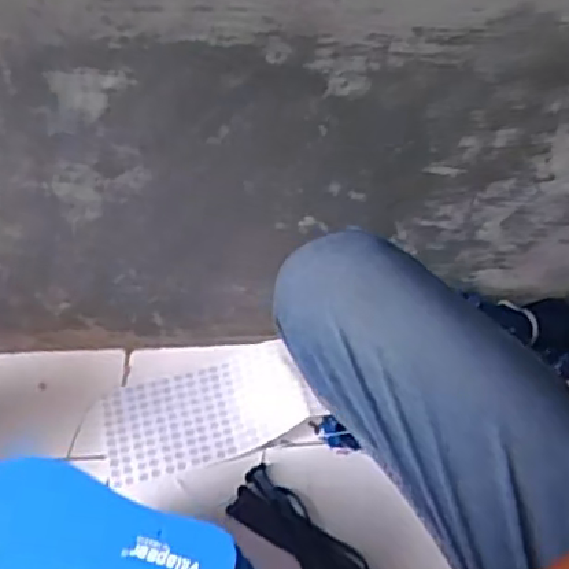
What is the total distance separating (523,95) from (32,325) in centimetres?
59.0

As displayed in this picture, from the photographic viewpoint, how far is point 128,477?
833 mm

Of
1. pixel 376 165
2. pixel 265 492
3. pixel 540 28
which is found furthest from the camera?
pixel 265 492

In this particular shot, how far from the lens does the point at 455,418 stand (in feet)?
1.67

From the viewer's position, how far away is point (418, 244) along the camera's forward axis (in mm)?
789

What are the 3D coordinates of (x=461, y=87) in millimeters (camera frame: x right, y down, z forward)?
(147, -164, 625)

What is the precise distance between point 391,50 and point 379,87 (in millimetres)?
37

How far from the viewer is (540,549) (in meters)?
0.47

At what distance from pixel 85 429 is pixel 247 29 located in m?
0.48

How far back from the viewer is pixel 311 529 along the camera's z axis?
2.564 feet

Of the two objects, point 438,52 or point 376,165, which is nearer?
point 438,52

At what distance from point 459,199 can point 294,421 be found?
298 millimetres

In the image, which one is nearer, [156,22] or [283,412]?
[156,22]

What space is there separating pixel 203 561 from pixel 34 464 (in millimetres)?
164

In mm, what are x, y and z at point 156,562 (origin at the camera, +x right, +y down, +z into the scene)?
(-95, 210, 601)

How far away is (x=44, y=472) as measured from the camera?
0.65 meters

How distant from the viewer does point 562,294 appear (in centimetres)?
83.8

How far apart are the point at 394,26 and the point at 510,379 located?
0.28m

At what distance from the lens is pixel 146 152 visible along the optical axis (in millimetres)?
704

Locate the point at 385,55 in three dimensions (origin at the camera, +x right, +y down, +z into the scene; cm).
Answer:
(8.2, -18.4, 61.1)

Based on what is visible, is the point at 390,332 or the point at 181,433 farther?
the point at 181,433

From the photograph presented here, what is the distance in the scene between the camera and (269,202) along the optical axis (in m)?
0.75

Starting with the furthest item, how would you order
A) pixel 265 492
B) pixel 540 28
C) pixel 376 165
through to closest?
pixel 265 492 → pixel 376 165 → pixel 540 28
